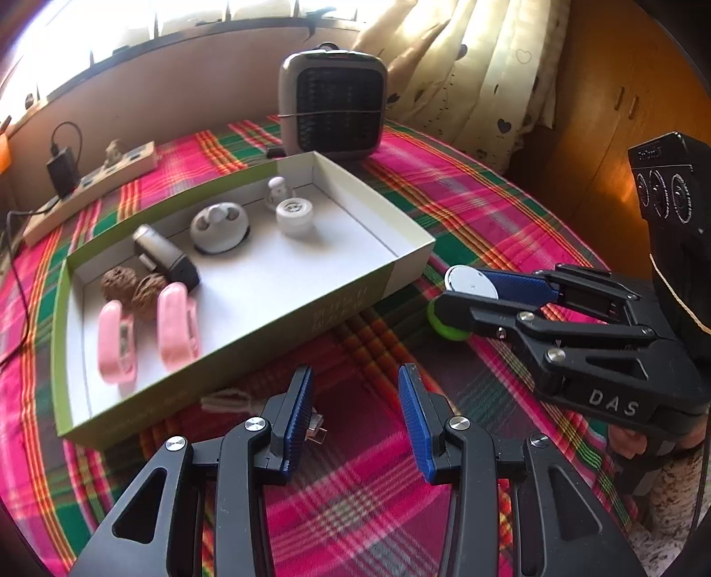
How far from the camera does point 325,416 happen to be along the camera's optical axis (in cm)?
12.5

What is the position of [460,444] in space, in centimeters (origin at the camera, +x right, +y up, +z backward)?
(3.2, -4.3, -7.0)

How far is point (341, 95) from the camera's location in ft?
0.716

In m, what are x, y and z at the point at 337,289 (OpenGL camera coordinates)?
(-0.008, 0.006, -0.127)

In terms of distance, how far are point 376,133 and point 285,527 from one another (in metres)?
0.344

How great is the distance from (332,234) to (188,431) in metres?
0.164

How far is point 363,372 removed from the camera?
5.56 inches

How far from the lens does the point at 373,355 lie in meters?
0.148

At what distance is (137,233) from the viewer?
0.148 metres

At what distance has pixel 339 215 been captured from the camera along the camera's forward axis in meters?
0.216

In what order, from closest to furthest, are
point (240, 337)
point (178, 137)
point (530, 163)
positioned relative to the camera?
point (240, 337)
point (178, 137)
point (530, 163)

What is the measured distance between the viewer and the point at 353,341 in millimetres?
152

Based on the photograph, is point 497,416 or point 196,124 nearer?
point 497,416

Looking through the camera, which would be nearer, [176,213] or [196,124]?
[176,213]

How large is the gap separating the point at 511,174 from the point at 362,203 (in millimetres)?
912

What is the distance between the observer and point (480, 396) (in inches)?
5.47

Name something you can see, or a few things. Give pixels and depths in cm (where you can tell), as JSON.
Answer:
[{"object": "grey fan heater", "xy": [333, 104], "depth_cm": 22.4}, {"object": "shallow green-and-white box", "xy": [400, 262], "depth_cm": 14.8}, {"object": "power strip", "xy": [89, 186]}, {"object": "dark grey charger", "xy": [166, 257], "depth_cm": 13.8}, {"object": "round white earbud case", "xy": [219, 226], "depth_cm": 17.2}]

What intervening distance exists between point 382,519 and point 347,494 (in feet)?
0.069
